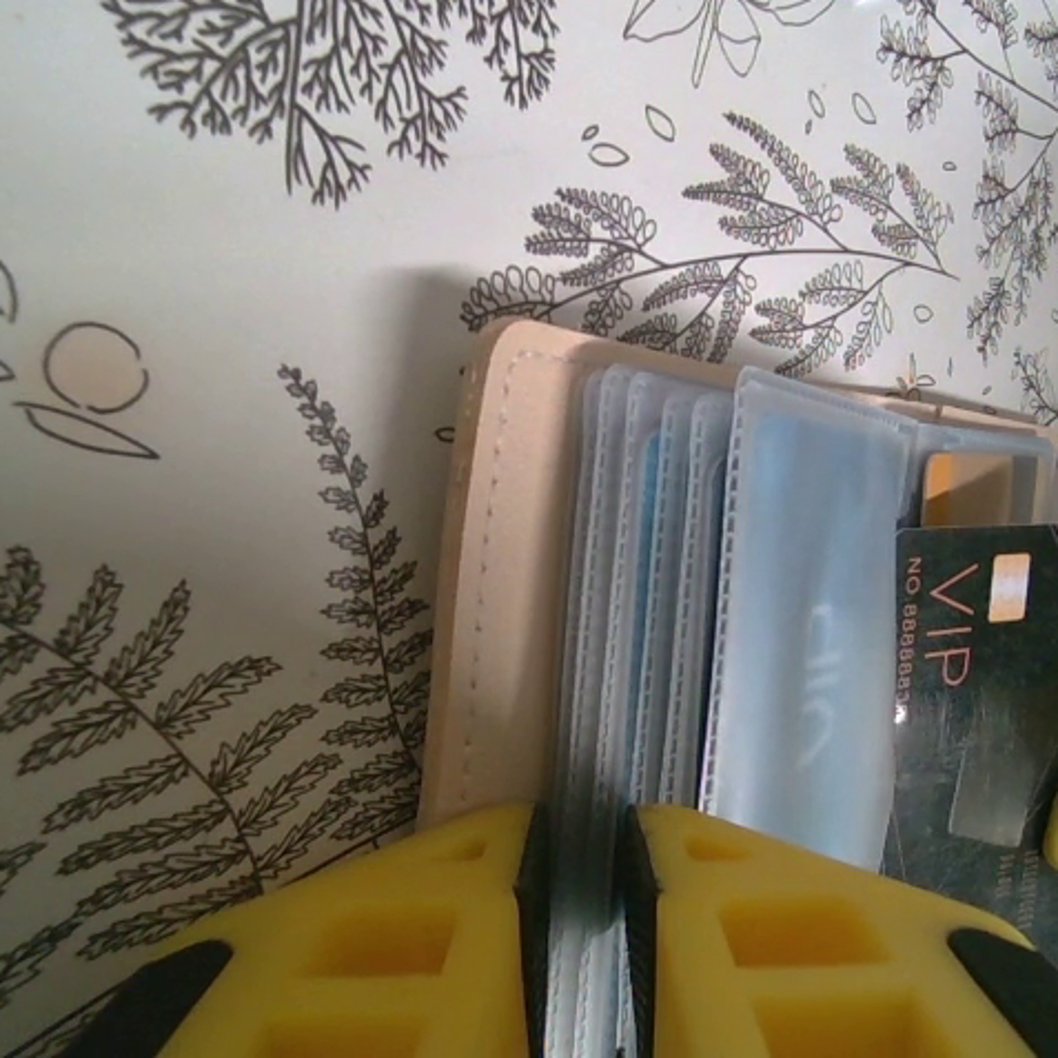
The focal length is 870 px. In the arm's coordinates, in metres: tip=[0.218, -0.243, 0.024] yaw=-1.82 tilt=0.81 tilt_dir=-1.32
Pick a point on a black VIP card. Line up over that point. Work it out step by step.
Black VIP card: at (1001, 604)
Where the gripper would land: (589, 843)
Error right in the image ≈ 0.079 m
Error up in the image ≈ 0.017 m
Image right, in the arm's axes = (cos(yaw), sin(yaw)) = (cos(-1.82), sin(-1.82)) = (-0.247, -0.969)
Image up, in the arm's axes = (-sin(yaw), cos(yaw)) = (0.969, -0.247)
Move = error right * image right + error up * image up = 0.079 * (-0.247, -0.969) + 0.017 * (0.969, -0.247) = (-0.003, -0.081) m
New position = tip + move = (0.218, -0.243) + (-0.003, -0.081) = (0.215, -0.324) m
Length of the move = sqrt((-0.003)^2 + (-0.081)^2) = 0.081 m
Lined up before the move (within 0.02 m)? 0.081 >= 0.02, so no
